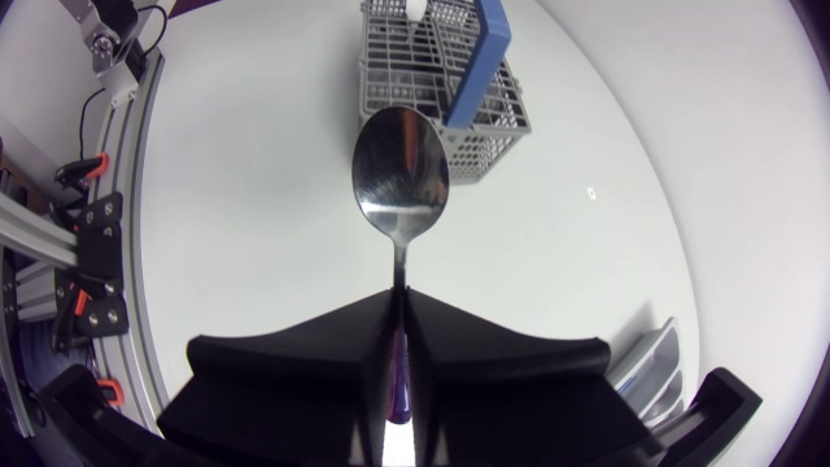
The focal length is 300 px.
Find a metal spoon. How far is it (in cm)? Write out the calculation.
Pixel: (398, 164)
Edges: (363, 212), (448, 177)
Size in the image = √((448 − 363)² + (212 − 177)²) = 92 px
Actual size ≈ 3.2 cm
Depth = focal length × actual size ÷ size in the image = 300 × 3.2 ÷ 92 = 10.4 cm
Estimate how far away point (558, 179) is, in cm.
37.8
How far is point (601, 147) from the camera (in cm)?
42.6
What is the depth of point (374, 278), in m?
0.290
